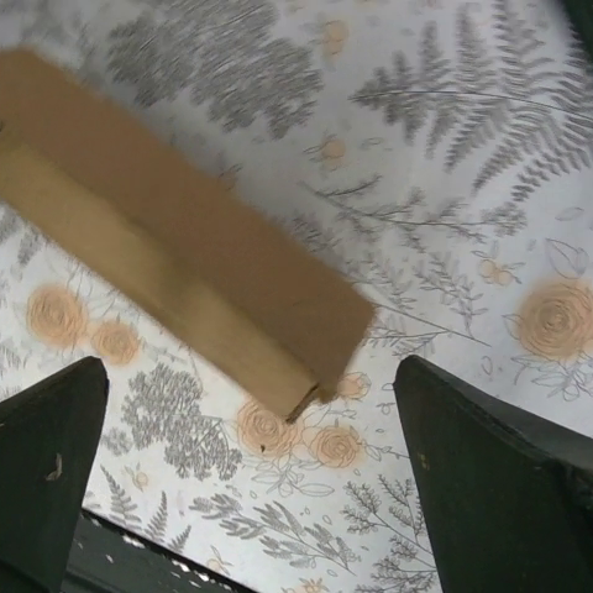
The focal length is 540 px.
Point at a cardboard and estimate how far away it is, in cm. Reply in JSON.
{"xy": [227, 283], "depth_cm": 18.6}
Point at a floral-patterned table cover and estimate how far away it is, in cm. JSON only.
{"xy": [407, 120], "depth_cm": 28.2}
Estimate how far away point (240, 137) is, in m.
0.295
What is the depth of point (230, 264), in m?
0.191
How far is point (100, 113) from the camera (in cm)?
21.1
